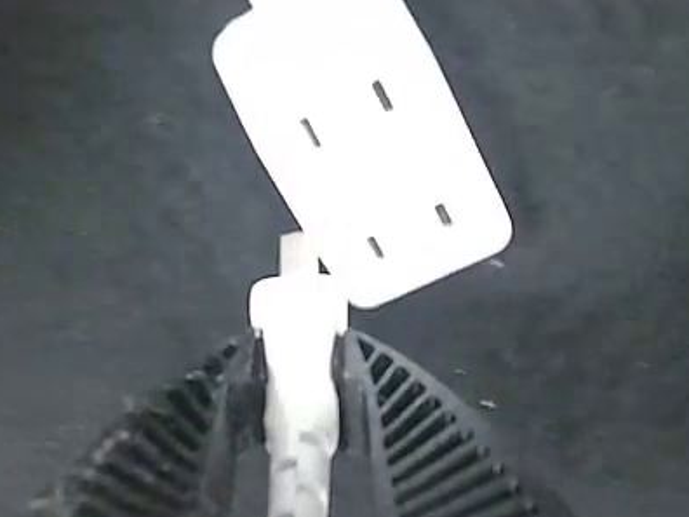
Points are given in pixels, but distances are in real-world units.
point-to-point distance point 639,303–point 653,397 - 2 cm.
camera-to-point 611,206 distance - 14 cm.
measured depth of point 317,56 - 13 cm.
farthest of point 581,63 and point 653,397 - Point 653,397.
